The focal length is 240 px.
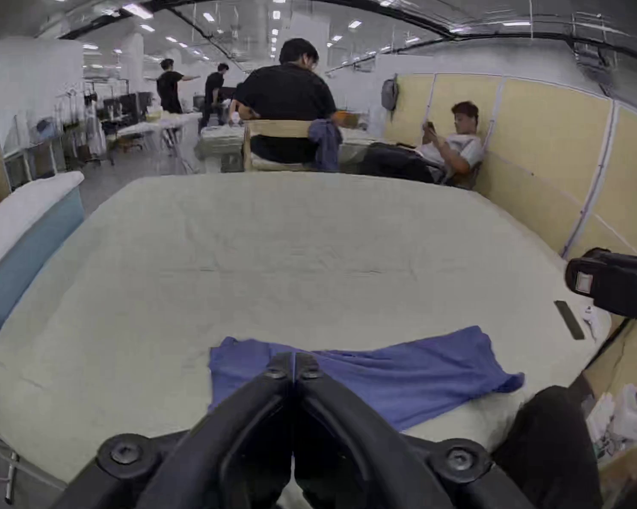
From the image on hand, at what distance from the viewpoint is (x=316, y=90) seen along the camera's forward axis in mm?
1153

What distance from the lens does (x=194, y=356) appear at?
0.337 meters

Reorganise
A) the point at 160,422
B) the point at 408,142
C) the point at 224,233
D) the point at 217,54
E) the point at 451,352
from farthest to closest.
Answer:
the point at 217,54 > the point at 408,142 > the point at 224,233 > the point at 451,352 > the point at 160,422

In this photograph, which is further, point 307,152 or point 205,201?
point 307,152

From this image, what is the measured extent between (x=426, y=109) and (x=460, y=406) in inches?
111.75

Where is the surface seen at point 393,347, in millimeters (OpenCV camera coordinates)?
(135, 165, 402)

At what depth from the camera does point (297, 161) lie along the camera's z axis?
140.0 cm

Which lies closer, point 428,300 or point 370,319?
point 370,319

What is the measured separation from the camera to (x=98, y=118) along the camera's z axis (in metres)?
3.029

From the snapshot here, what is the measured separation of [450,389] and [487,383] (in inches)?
3.41

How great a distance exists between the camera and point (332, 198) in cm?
88.9

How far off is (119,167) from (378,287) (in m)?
3.975

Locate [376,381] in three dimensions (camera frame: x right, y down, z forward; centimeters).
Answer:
(9.5, 20.1, 35.0)

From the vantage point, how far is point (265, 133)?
3.873 ft

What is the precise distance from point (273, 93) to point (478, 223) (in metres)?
1.208

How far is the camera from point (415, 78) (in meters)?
2.335

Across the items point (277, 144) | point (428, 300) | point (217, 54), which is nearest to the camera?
point (428, 300)

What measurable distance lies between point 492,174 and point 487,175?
5.1 centimetres

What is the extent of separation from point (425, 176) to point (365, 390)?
162.1 centimetres

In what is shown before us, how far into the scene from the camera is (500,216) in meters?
1.056

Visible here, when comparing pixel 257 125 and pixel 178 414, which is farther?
pixel 257 125

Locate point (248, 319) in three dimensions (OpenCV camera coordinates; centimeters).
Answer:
(-12.5, 11.8, 41.7)

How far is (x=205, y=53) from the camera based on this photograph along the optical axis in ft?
15.807
